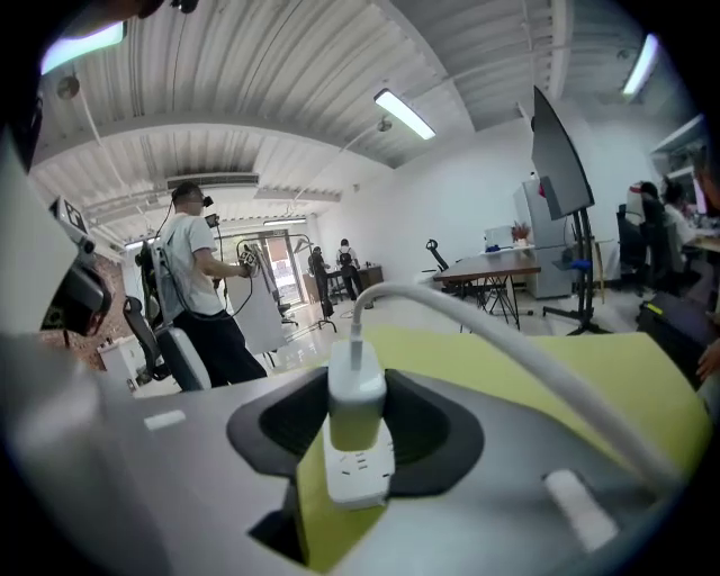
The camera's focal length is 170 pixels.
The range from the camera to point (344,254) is 3.82m.
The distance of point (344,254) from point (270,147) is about 2.51m.
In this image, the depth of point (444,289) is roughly 2.74m.
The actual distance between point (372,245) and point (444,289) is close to 2.03m.
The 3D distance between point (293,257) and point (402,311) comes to 3.56m.
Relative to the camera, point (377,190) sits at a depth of 3.57m.
